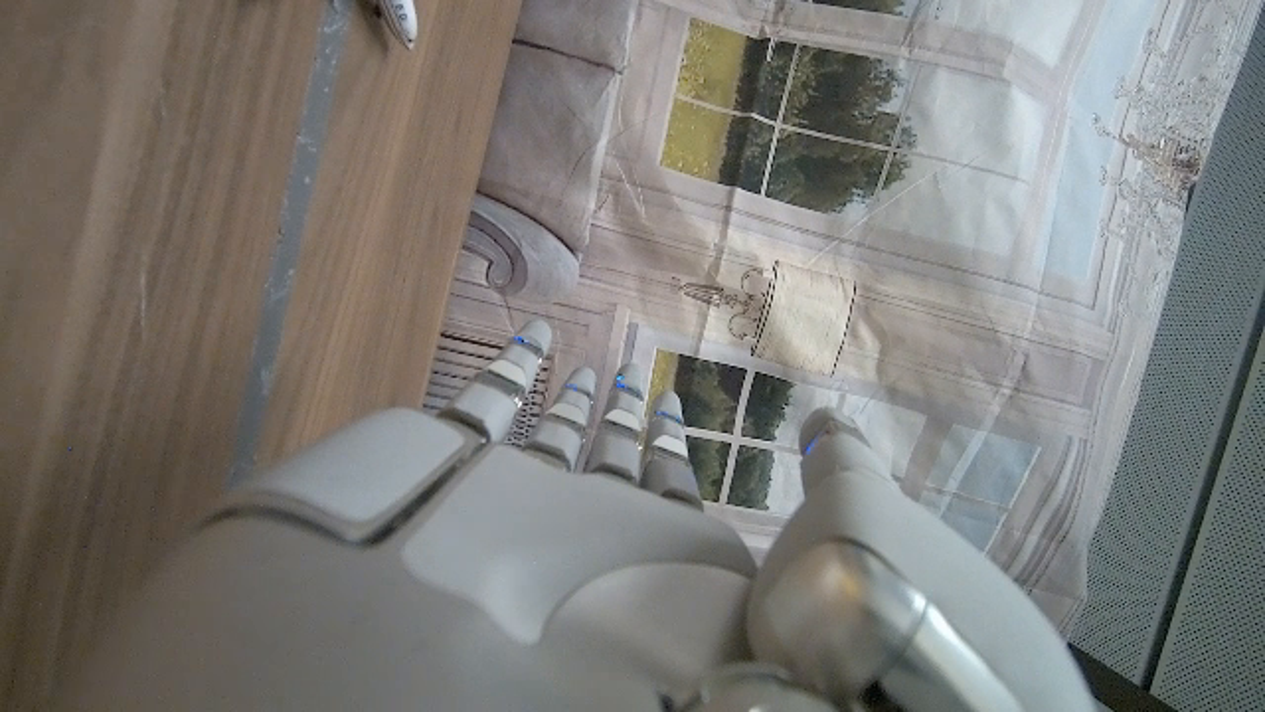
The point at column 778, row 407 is 16.2 in above the table.
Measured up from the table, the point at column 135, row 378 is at 0.0 in.
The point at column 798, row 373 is 16.5 in above the table.
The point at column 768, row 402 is 15.7 in above the table.
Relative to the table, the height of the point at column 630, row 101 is 5.4 in.
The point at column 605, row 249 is 5.9 in above the table.
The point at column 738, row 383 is 13.9 in above the table.
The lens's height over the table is 6.5 in.
